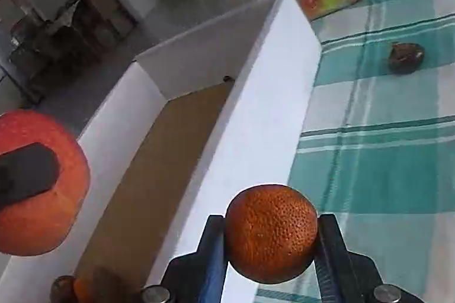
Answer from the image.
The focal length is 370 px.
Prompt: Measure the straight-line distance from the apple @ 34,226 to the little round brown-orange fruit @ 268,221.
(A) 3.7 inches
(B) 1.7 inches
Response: A

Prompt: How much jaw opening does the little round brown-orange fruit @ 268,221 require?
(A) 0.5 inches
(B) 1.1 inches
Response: B

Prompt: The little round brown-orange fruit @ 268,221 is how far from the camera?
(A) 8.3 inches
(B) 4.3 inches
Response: B

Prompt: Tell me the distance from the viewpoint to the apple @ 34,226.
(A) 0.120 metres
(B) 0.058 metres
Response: A

